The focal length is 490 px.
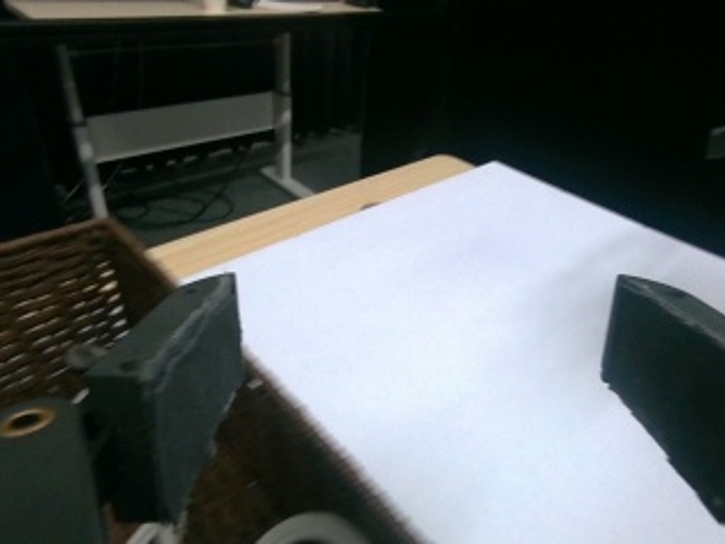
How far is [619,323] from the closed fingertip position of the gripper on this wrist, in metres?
0.041

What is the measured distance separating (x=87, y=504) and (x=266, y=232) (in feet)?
1.849

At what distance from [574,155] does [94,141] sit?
4.926ft

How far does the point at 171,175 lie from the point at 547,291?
6.613 feet

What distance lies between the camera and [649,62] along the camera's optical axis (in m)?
0.996

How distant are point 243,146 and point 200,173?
0.296 m

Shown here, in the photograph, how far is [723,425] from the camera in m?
0.071

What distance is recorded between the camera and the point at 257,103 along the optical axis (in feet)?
6.436

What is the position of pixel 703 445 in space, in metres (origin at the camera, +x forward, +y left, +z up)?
(0.075, -0.054, -0.027)

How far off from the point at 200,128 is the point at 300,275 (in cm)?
156.8

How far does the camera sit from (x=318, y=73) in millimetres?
2503

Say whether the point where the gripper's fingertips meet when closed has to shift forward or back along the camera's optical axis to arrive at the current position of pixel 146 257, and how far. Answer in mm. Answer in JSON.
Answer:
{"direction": "forward", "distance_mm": 192}

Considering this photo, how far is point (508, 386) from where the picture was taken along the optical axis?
408 mm

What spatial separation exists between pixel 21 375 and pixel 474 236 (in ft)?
1.530

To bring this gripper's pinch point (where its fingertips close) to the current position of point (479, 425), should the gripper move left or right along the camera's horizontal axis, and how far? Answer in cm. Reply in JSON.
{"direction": "right", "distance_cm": 7.6}

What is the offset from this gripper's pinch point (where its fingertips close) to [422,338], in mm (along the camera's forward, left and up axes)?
(334, -41, -53)

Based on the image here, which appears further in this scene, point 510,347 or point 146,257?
point 510,347

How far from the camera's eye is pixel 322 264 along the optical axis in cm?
52.6

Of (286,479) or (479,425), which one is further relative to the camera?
(479,425)

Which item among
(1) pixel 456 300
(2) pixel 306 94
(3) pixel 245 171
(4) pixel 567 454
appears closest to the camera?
(4) pixel 567 454

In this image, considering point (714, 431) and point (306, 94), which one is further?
point (306, 94)

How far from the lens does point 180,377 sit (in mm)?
72

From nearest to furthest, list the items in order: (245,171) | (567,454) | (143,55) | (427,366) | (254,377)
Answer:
1. (254,377)
2. (567,454)
3. (427,366)
4. (143,55)
5. (245,171)

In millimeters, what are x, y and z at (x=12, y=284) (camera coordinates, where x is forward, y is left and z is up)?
(313, 218, -8)

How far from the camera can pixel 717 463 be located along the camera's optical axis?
0.236 ft

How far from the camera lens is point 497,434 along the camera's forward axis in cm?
36.9

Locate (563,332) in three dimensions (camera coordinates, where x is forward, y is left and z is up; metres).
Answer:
(0.471, -0.195, -0.058)
